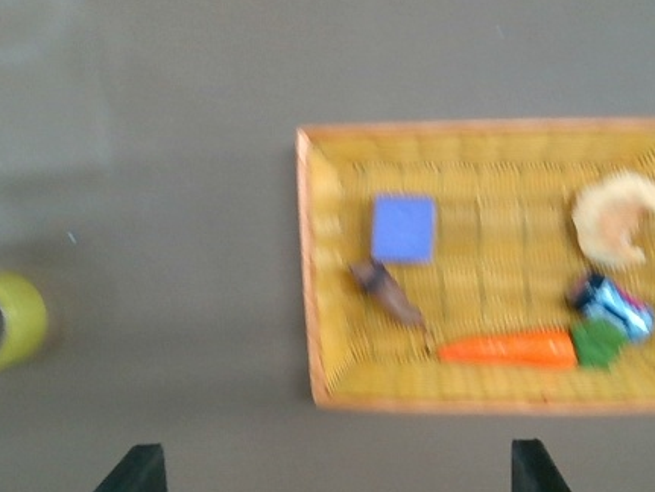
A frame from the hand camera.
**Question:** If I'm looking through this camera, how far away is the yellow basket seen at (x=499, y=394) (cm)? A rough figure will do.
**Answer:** 59 cm

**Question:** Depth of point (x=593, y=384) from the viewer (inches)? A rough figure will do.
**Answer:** 23 in

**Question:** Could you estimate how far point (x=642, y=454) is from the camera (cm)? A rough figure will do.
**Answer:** 61 cm

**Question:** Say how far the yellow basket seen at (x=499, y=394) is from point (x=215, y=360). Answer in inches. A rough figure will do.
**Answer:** 12 in

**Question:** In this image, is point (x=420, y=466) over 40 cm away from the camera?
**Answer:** Yes

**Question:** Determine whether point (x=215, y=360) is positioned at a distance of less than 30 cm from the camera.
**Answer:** No

